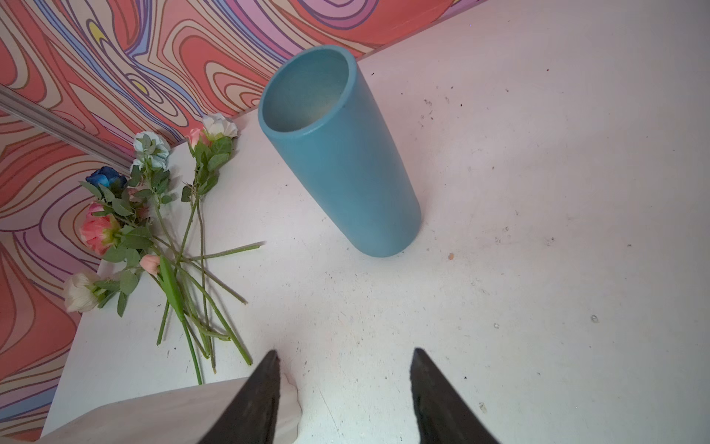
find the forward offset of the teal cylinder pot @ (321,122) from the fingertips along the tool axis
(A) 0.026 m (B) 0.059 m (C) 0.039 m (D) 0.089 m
(D) 0.089 m
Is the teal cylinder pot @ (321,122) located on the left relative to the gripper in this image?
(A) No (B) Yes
(B) Yes
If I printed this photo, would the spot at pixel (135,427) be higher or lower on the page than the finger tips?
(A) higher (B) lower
(B) lower
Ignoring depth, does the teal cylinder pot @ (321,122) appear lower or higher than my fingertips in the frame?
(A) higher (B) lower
(A) higher
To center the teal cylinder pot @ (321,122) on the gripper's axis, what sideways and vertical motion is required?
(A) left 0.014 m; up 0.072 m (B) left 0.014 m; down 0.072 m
(A) left 0.014 m; up 0.072 m
